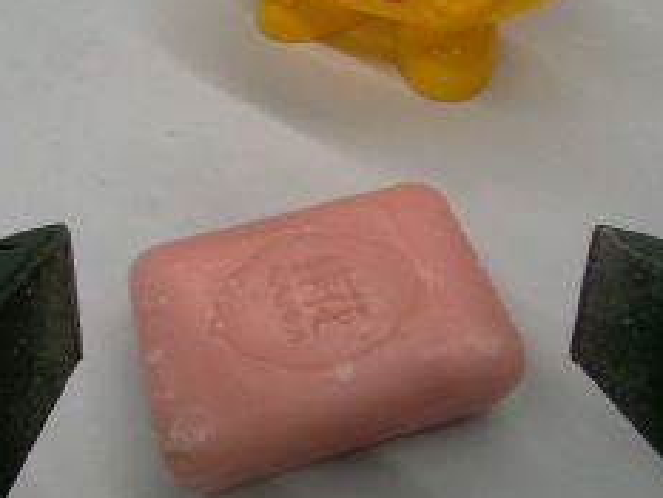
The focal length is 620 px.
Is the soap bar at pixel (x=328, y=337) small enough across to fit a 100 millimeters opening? yes
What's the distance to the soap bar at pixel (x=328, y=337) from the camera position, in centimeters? The depth is 12.4 centimeters.
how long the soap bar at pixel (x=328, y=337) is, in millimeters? It measures roughly 75 millimeters.
